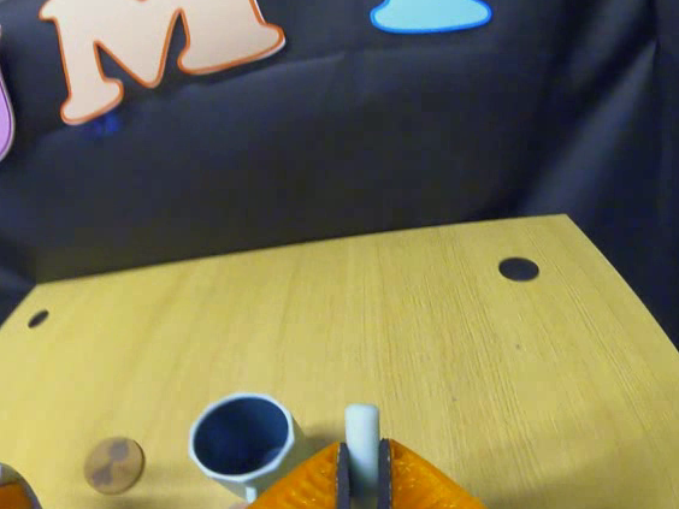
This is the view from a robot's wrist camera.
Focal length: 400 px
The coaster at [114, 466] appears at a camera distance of 29 cm.
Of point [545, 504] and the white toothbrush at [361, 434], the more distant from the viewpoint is point [545, 504].
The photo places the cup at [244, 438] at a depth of 26 cm.
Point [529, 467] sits 23 cm from the camera.
